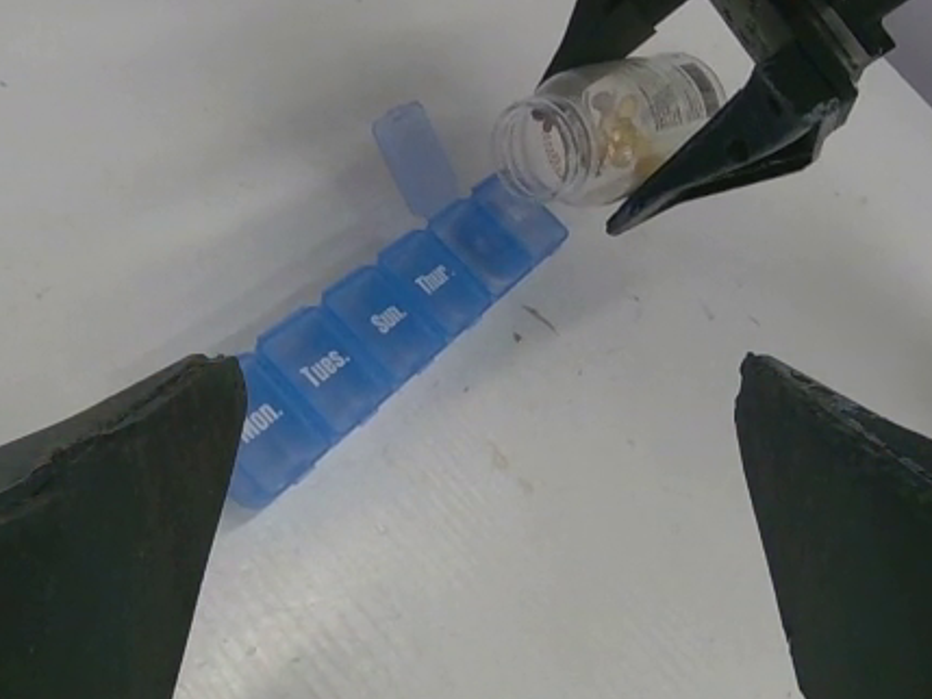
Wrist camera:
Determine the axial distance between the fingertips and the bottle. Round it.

~14 centimetres

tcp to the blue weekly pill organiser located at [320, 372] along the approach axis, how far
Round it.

~6 centimetres

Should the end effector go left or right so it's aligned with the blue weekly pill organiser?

left

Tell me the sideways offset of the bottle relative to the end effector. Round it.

4 centimetres right

